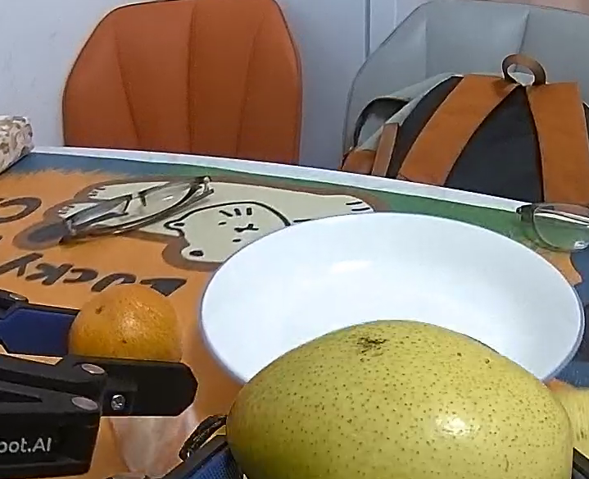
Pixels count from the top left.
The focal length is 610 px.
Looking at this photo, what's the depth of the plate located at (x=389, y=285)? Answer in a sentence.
The plate located at (x=389, y=285) appears at a camera distance of 0.384 m.
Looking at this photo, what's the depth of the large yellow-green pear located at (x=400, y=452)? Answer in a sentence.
The large yellow-green pear located at (x=400, y=452) appears at a camera distance of 0.097 m.
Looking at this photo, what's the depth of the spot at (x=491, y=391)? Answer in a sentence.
The spot at (x=491, y=391) appears at a camera distance of 0.103 m.
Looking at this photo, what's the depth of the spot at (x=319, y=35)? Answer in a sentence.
The spot at (x=319, y=35) appears at a camera distance of 1.174 m.
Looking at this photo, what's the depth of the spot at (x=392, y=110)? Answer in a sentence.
The spot at (x=392, y=110) appears at a camera distance of 0.886 m.
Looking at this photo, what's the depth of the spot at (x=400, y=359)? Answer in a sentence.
The spot at (x=400, y=359) appears at a camera distance of 0.109 m.
